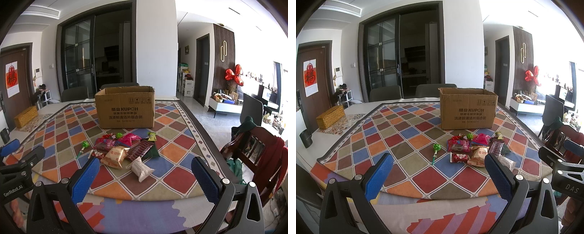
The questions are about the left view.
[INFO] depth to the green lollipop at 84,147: 33.6 cm.
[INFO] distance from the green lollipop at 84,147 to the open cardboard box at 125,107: 21.1 cm.
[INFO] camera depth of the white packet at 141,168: 25.2 cm.
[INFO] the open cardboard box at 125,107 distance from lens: 40.8 cm.
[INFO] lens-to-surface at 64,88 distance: 167.1 cm.
